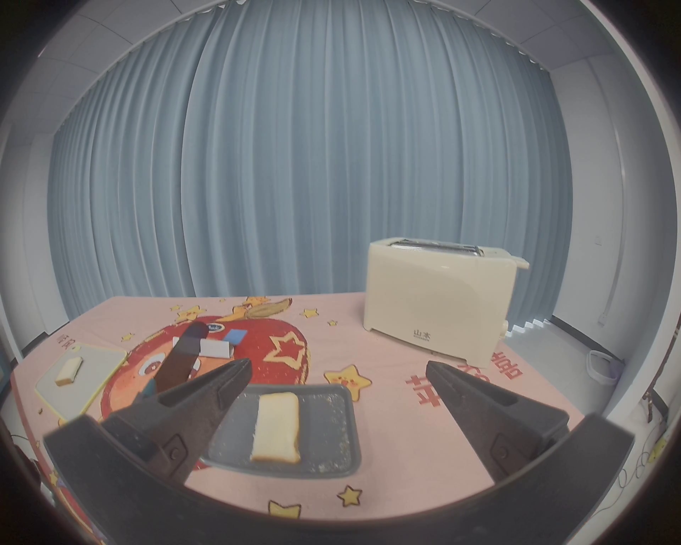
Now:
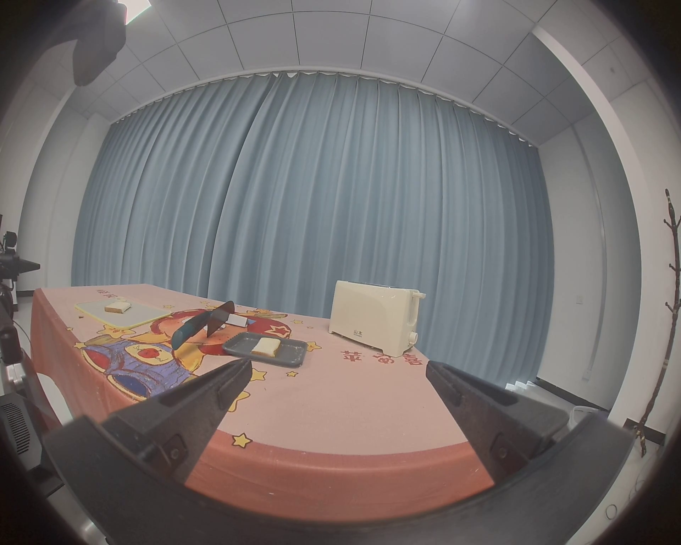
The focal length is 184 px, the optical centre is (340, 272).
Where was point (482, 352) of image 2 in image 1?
hidden
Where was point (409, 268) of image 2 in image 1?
[429, 206]
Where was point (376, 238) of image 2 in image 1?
[385, 171]
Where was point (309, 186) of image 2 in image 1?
[287, 117]
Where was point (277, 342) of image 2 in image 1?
[292, 405]
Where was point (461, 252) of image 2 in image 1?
[485, 184]
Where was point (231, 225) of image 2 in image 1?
[197, 189]
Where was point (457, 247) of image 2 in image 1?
[480, 178]
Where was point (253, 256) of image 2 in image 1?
[233, 221]
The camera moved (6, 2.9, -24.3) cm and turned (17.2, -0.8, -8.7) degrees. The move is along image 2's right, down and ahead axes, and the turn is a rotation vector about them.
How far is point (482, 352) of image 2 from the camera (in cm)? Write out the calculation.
Match in image 1: hidden, so can't triangulate
Estimated depth: about 123.4 cm
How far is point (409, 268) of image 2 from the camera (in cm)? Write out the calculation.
Match in image 1: (429, 206)
Lens distortion: too large to triangulate
Estimated depth: about 121.8 cm
